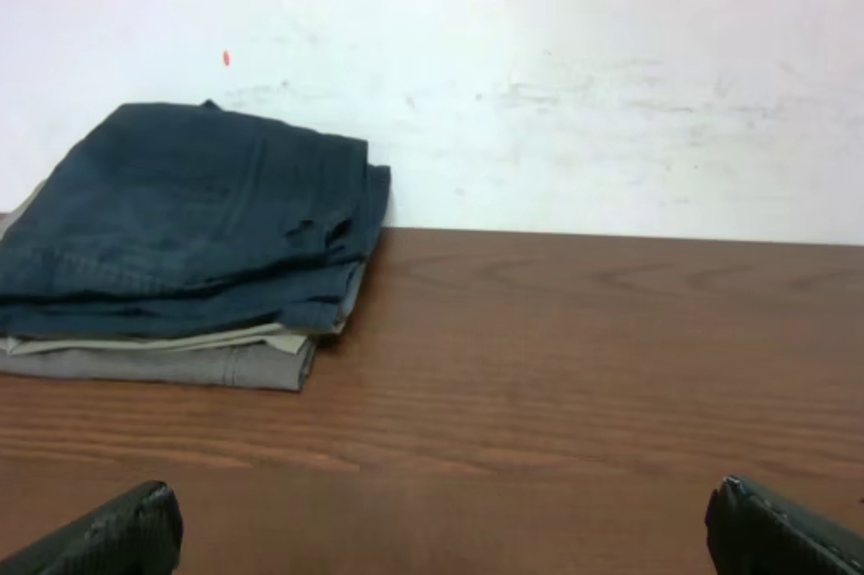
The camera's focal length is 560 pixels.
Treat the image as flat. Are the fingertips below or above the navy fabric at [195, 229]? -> below
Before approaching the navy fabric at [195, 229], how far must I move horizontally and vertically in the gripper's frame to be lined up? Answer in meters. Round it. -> 0.18 meters left, 0.05 meters down
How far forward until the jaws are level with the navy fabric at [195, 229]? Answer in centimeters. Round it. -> 32 centimeters
